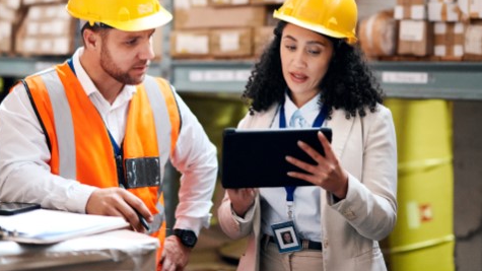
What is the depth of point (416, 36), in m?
4.148
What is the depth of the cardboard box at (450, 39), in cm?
405.9
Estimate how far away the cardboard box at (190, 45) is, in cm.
528.9
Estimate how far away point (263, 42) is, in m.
4.918
